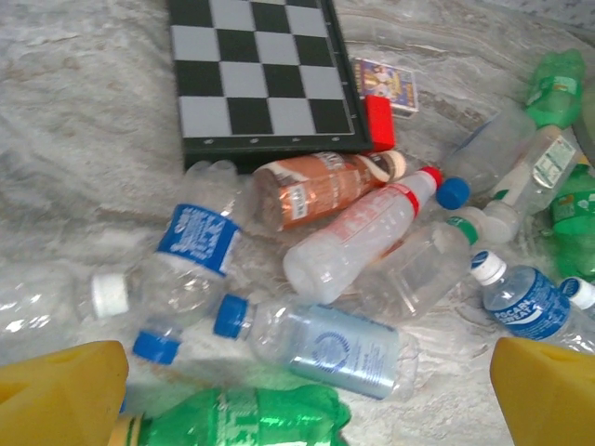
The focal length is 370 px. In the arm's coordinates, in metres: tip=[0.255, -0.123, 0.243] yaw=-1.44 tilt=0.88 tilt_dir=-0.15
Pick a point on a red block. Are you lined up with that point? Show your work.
Red block: pixel (378, 111)
Where the gripper would land, going straight down: (218, 367)
Gap right in the picture ~ 0.144 m
Gap up in the picture ~ 0.258 m
Picture right, in the arm's axes = (cos(yaw), sin(yaw)) = (cos(-1.44), sin(-1.44)) = (0.130, -0.991)
Picture up, in the arm's axes = (-sin(yaw), cos(yaw)) = (0.991, 0.130)
Move = gap right * picture right + gap up * picture up = 0.144 * (0.130, -0.991) + 0.258 * (0.991, 0.130) = (0.274, -0.109) m
Goal = tip + move = (0.255, -0.123) + (0.274, -0.109) = (0.529, -0.232) m
Distance to move = sqrt(0.274**2 + (-0.109)**2) = 0.295 m
Lined up (within 0.02 m)? 0.295 >= 0.02, so no
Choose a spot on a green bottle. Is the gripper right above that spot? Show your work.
Green bottle: pixel (307, 415)
Where the gripper would land, going straight down: (218, 367)
Gap right in the picture ~ 0.058 m
Gap up in the picture ~ -0.032 m
Picture right, in the arm's axes = (cos(yaw), sin(yaw)) = (cos(-1.44), sin(-1.44)) = (0.130, -0.991)
Picture up, in the arm's axes = (-sin(yaw), cos(yaw)) = (0.991, 0.130)
Move = gap right * picture right + gap up * picture up = 0.058 * (0.130, -0.991) + (-0.032) * (0.991, 0.130) = (-0.024, -0.062) m
Goal = tip + move = (0.255, -0.123) + (-0.024, -0.062) = (0.231, -0.185) m
Distance to move = sqrt((-0.024)**2 + (-0.062)**2) = 0.066 m
Lined up (within 0.02 m)? 0.066 >= 0.02, so no
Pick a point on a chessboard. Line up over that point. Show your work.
Chessboard: pixel (267, 90)
Where the gripper would land, going straight down: (218, 367)
Gap right in the picture ~ 0.019 m
Gap up in the picture ~ 0.245 m
Picture right, in the arm's axes = (cos(yaw), sin(yaw)) = (cos(-1.44), sin(-1.44)) = (0.130, -0.991)
Picture up, in the arm's axes = (-sin(yaw), cos(yaw)) = (0.991, 0.130)
Move = gap right * picture right + gap up * picture up = 0.019 * (0.130, -0.991) + 0.245 * (0.991, 0.130) = (0.245, 0.013) m
Goal = tip + move = (0.255, -0.123) + (0.245, 0.013) = (0.500, -0.110) m
Distance to move = sqrt(0.245**2 + 0.013**2) = 0.245 m
Lined up already (within 0.02 m)? 0.245 >= 0.02, so no
